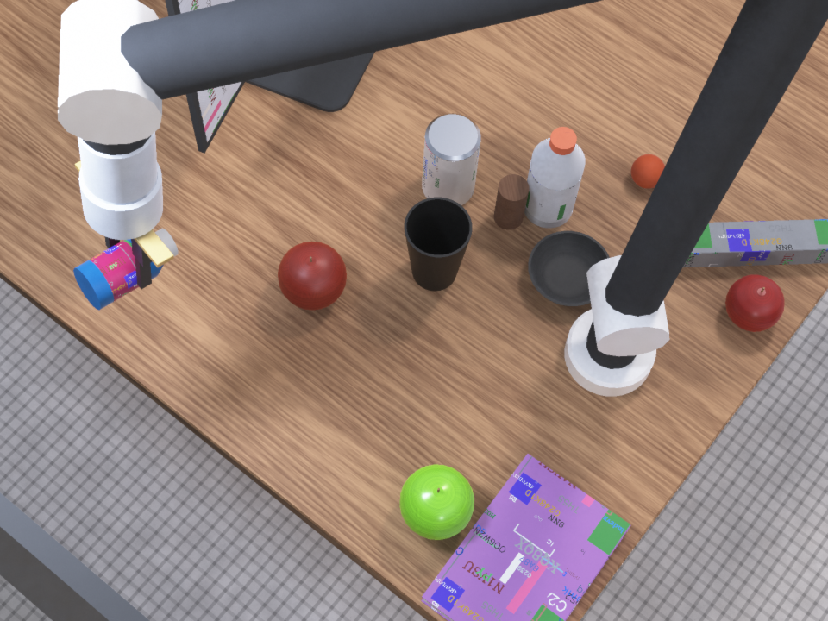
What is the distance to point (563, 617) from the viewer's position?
1.491 meters

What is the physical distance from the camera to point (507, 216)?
5.517 ft

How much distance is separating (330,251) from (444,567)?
38.9cm

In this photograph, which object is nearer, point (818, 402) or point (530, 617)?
point (530, 617)

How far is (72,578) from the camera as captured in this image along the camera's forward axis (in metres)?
1.099

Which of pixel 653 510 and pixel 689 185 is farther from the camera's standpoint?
pixel 653 510

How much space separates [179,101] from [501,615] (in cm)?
77.2

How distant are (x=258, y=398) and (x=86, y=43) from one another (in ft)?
2.098

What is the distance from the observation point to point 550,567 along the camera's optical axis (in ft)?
4.965

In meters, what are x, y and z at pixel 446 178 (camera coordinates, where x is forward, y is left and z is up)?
(1.650, -0.039, 0.158)

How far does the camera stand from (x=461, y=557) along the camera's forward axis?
151.5 centimetres

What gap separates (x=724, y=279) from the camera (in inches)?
66.53

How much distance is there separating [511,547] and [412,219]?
39.1 centimetres

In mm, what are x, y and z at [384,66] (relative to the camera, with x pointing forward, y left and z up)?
(1808, 39, 319)

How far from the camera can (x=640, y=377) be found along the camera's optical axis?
5.238ft

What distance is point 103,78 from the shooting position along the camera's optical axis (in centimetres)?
103.7

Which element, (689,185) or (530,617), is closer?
(689,185)

